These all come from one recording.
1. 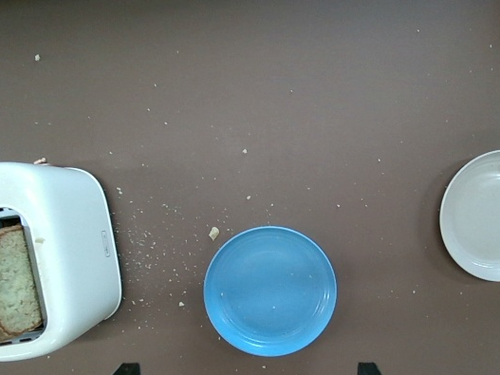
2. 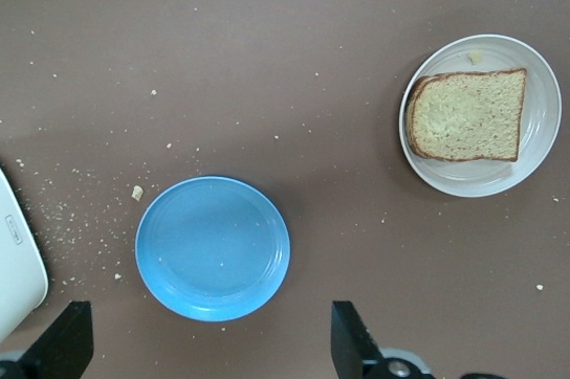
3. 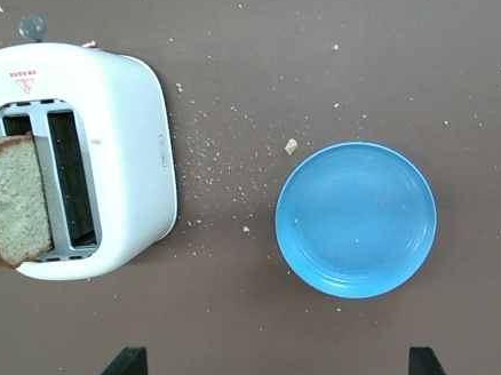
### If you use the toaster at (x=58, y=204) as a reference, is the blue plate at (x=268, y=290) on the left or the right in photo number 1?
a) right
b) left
a

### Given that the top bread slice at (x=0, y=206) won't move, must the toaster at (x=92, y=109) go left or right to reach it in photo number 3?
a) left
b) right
a

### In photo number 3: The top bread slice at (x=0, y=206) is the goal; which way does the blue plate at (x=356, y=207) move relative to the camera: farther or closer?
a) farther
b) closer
b

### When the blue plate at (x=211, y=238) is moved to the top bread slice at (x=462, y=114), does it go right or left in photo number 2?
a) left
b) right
b

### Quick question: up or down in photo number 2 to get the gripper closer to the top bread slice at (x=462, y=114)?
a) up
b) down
a

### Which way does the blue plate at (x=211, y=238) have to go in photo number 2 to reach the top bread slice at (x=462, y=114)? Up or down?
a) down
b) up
b

